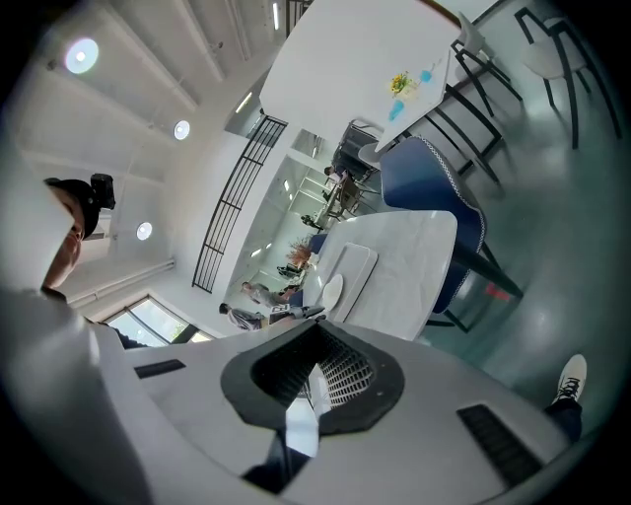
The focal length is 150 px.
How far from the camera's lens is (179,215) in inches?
140.98

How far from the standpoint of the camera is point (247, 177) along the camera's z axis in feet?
12.46

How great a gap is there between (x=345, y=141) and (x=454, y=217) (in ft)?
10.49

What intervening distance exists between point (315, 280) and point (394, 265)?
71.2 cm

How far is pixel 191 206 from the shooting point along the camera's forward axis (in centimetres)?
363.2

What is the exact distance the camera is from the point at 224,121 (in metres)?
3.29

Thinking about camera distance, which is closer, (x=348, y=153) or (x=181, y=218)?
(x=348, y=153)

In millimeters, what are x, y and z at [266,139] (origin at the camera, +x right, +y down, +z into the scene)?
(-1451, -3115, 3657)

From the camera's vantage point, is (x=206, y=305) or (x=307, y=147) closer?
(x=206, y=305)

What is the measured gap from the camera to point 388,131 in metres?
0.89

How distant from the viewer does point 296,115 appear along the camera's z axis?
2.88 m

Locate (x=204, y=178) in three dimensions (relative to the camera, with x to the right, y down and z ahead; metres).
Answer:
(-3.313, -2.037, 3.562)

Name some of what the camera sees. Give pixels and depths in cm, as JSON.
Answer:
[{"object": "distant plate", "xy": [333, 293], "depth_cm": 54.8}]

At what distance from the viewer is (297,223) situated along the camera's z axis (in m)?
5.50

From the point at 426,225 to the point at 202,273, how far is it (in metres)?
5.46

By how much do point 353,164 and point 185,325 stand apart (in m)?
5.81

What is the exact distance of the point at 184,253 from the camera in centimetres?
382.9

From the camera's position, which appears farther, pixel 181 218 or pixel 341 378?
pixel 181 218
